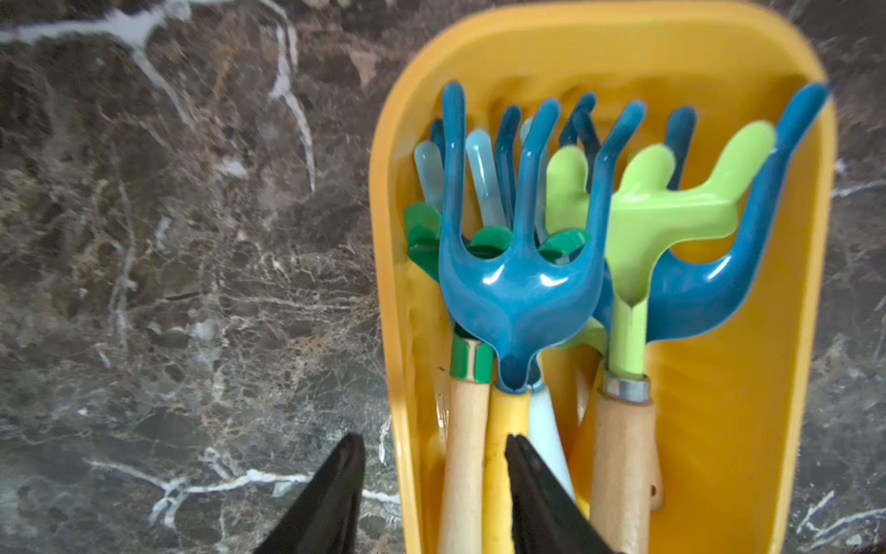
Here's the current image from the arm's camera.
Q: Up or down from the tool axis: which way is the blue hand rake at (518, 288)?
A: up
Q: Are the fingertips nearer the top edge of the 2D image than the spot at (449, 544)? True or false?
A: true
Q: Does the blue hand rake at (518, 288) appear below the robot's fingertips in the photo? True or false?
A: false
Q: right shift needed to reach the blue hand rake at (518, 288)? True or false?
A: true
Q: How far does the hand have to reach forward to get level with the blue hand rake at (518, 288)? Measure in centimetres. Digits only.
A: 3.0
